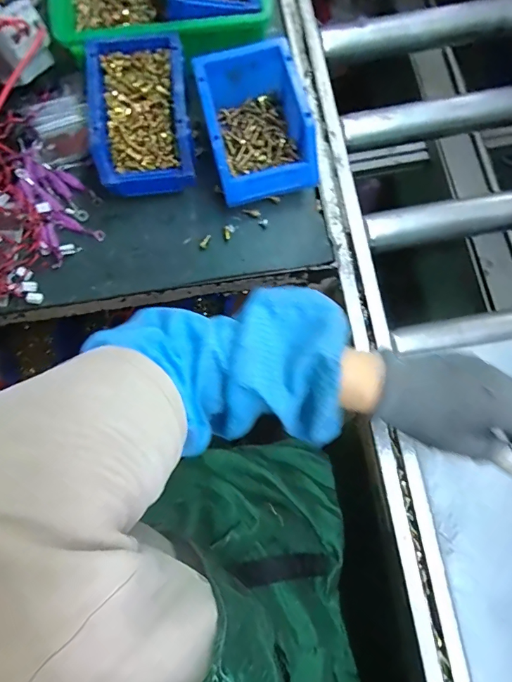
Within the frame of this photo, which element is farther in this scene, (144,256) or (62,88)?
(62,88)

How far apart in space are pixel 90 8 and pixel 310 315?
1.705ft

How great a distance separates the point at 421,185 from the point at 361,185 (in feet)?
0.553

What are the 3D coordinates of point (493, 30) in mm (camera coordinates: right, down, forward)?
(341, -446, 593)

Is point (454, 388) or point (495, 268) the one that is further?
point (495, 268)

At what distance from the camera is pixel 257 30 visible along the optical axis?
48.4 centimetres

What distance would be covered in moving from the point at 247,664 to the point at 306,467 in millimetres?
319

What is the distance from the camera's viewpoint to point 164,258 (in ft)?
1.558

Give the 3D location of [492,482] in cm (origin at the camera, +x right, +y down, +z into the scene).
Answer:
(24.0, 14.4, 42.3)

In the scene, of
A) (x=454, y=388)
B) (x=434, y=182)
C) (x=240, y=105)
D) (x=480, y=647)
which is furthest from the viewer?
(x=434, y=182)

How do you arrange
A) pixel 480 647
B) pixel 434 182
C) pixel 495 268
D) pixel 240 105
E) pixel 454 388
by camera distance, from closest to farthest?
pixel 454 388 < pixel 480 647 < pixel 240 105 < pixel 495 268 < pixel 434 182

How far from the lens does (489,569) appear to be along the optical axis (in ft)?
1.324

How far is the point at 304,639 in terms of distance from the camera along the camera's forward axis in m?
0.451

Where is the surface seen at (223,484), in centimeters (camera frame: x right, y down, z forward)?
(-3.6, 15.8, 46.2)

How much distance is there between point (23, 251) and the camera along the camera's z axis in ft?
1.541

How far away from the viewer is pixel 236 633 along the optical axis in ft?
0.786

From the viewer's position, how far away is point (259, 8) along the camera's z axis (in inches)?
18.45

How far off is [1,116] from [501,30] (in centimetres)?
67.4

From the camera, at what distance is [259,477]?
502mm

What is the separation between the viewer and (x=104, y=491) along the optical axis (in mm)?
194

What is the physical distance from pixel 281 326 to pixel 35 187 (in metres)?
0.379

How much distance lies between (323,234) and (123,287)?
9.14 inches
